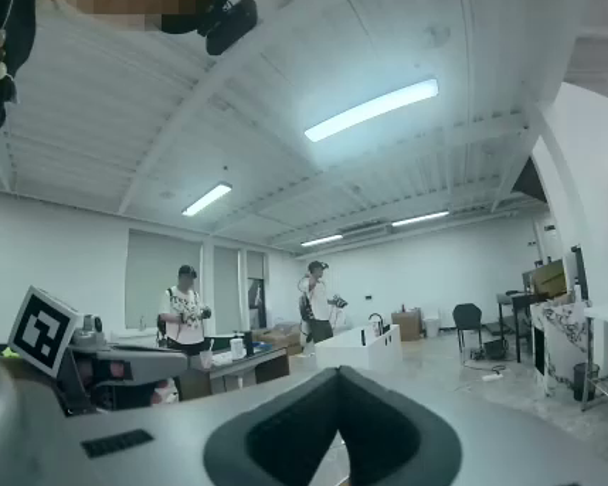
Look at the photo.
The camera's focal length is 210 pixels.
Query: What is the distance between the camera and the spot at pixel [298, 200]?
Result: It's about 12.2 ft away.
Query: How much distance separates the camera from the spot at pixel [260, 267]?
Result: Maybe 17.6 ft.
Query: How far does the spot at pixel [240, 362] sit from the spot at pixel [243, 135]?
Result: That's roughly 7.0 ft.
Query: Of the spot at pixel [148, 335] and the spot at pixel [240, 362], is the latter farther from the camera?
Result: no
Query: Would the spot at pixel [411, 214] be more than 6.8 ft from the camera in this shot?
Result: yes
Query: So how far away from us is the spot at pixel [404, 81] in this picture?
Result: Maybe 5.0 ft.
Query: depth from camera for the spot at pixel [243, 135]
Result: Roughly 7.1 ft from the viewpoint.
